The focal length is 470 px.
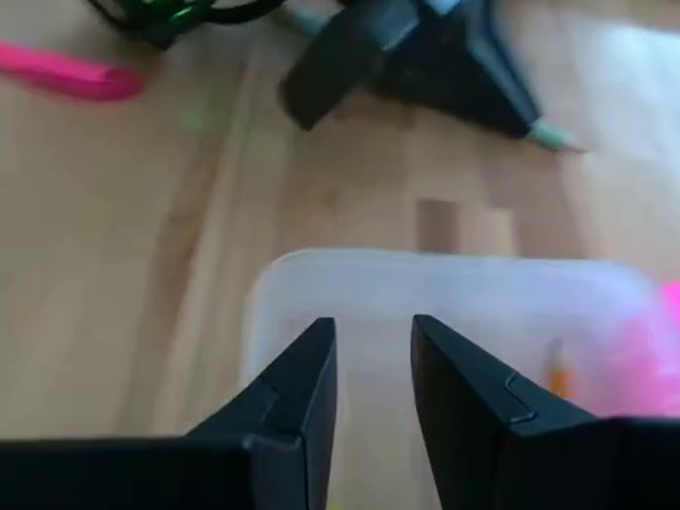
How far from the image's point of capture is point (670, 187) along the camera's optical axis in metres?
0.237

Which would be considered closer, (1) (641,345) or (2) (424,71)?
(1) (641,345)

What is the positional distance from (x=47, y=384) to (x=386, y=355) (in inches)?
4.43

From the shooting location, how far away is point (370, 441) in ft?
0.507

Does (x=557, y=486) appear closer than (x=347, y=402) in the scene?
Yes

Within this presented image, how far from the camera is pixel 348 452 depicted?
152 millimetres

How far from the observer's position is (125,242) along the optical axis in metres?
0.176

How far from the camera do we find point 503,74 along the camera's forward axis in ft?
0.710

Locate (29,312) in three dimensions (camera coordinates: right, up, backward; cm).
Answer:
(-10.6, -2.0, -15.8)

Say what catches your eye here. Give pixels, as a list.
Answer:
- clear box [379,329]

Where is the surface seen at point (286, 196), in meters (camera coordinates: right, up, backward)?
(-0.023, 0.025, -0.198)

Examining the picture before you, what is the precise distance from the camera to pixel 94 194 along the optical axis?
7.25 inches

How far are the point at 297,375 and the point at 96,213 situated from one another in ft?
0.465

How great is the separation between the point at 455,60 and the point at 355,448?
170 mm

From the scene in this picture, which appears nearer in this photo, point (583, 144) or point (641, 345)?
point (641, 345)

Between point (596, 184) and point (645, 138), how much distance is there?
52 mm

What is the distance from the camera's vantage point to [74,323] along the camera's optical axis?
15.8cm

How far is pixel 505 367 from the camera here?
0.077 metres
